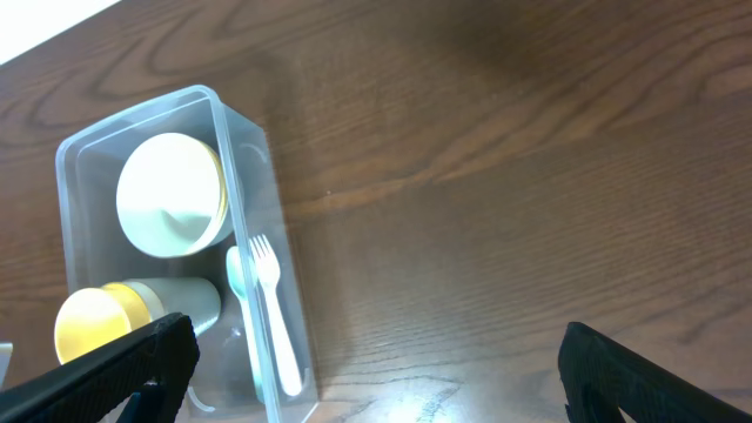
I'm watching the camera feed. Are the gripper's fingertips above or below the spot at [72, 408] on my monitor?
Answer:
above
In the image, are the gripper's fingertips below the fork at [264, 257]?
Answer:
yes
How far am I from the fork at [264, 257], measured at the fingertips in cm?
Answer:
30.9 centimeters
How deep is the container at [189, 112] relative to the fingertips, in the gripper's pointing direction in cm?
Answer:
26.4 centimeters
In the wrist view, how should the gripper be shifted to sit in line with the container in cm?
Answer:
16.1 centimeters left / 1.1 centimeters up
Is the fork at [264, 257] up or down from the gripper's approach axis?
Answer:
down
